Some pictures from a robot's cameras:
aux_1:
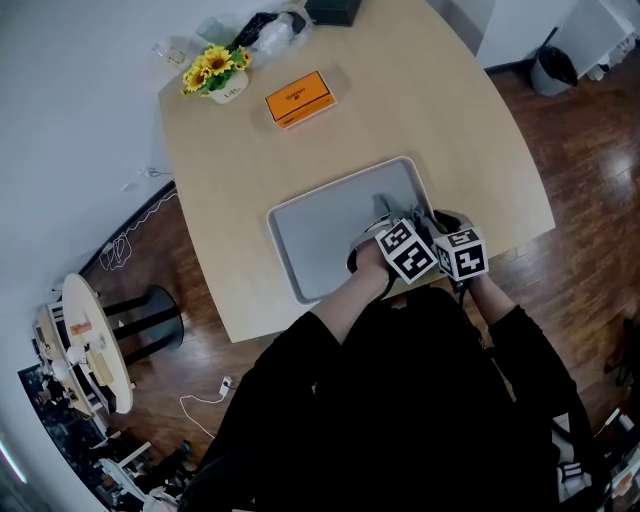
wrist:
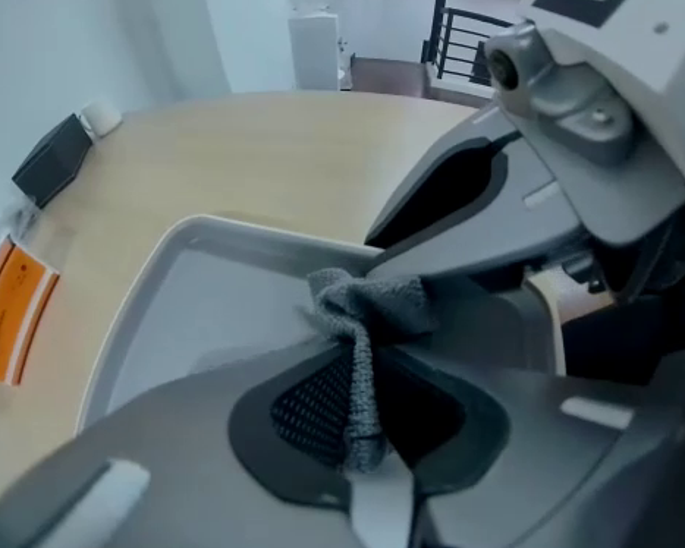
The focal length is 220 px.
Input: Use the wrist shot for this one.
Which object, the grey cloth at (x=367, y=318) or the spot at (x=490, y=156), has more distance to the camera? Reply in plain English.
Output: Of the two, the grey cloth at (x=367, y=318) and the spot at (x=490, y=156), the farther is the grey cloth at (x=367, y=318).
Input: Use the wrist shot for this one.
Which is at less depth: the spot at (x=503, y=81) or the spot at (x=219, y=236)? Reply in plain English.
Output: From the camera's viewpoint, the closer of the spot at (x=503, y=81) and the spot at (x=219, y=236) is the spot at (x=503, y=81).
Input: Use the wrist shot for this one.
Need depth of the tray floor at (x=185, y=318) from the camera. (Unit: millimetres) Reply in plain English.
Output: The tray floor at (x=185, y=318) has a depth from the camera of 132 millimeters.
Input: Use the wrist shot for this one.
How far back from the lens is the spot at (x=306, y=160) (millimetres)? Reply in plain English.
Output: The distance between the lens and the spot at (x=306, y=160) is 215 millimeters.
